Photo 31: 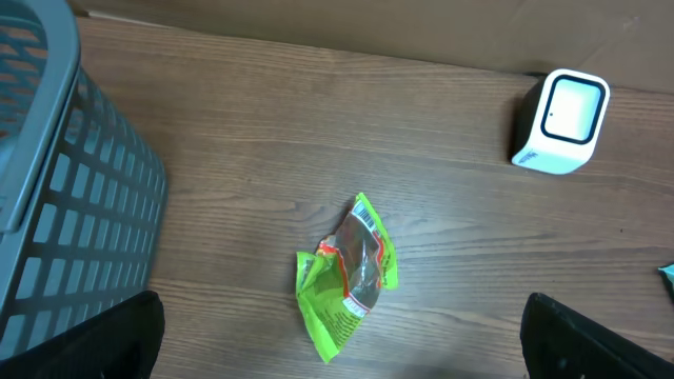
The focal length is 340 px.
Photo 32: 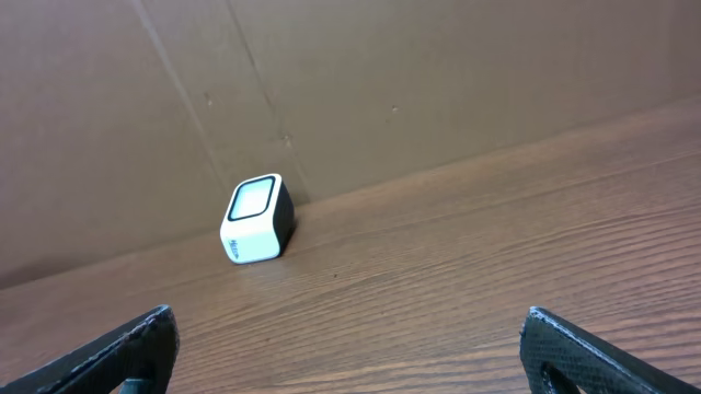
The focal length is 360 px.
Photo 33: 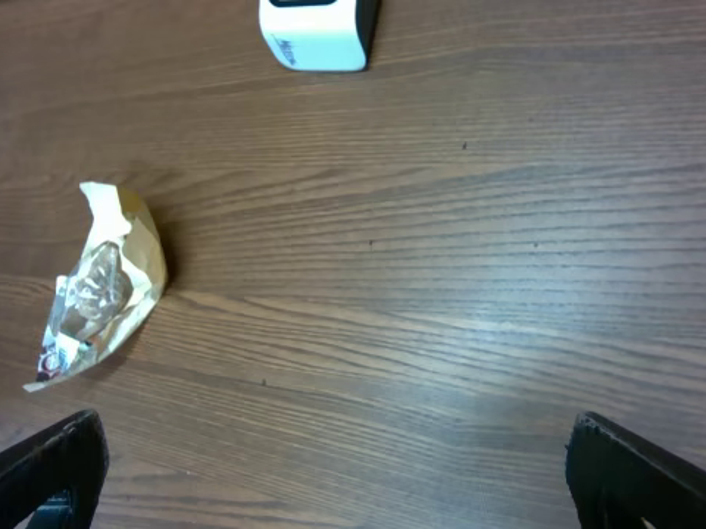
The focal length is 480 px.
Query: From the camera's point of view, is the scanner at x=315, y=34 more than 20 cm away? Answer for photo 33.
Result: Yes
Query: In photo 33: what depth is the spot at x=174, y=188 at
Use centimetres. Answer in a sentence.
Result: The distance from the camera to the spot at x=174, y=188 is 48 cm.
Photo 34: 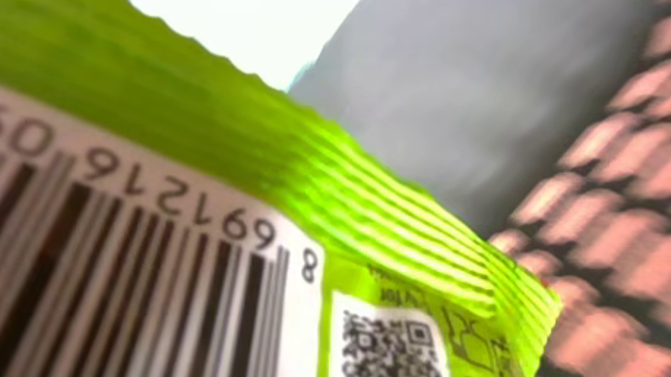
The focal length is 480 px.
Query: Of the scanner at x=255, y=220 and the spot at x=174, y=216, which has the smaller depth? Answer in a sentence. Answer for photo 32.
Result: Of the scanner at x=255, y=220 and the spot at x=174, y=216, the shallower in depth is the scanner at x=255, y=220.
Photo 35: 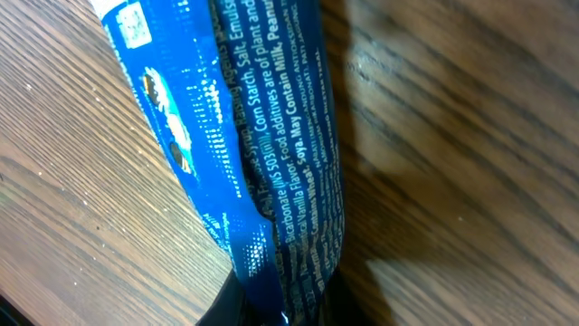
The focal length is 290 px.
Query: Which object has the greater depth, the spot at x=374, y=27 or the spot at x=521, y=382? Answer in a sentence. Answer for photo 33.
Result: Between the spot at x=374, y=27 and the spot at x=521, y=382, the more distant from the lens is the spot at x=374, y=27.
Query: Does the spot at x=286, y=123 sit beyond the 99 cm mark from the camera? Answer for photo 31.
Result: No
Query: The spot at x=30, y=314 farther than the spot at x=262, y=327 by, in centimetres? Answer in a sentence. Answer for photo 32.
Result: Compared with the spot at x=262, y=327, the spot at x=30, y=314 is farther from the lens by 24 cm.
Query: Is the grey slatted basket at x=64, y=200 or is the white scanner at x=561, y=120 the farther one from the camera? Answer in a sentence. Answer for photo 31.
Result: Measured from the camera, the farther of the grey slatted basket at x=64, y=200 and the white scanner at x=561, y=120 is the white scanner.
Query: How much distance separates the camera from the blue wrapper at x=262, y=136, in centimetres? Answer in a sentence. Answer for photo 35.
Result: The camera sees the blue wrapper at x=262, y=136 at a depth of 6 cm.
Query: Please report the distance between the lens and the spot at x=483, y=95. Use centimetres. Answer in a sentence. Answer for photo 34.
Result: The distance from the camera to the spot at x=483, y=95 comes out to 23 cm.
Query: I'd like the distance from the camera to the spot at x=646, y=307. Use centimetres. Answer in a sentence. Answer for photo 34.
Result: Relative to the camera, the spot at x=646, y=307 sits at a depth of 15 cm.
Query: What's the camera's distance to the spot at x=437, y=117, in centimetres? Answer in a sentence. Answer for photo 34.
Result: The spot at x=437, y=117 has a depth from the camera of 23 cm.
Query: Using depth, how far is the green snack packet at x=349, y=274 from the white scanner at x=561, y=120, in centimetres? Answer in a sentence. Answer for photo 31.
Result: Between the green snack packet at x=349, y=274 and the white scanner at x=561, y=120, the distance is 35 cm.
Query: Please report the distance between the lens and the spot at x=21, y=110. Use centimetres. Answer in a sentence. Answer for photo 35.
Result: The distance between the lens and the spot at x=21, y=110 is 14 cm.
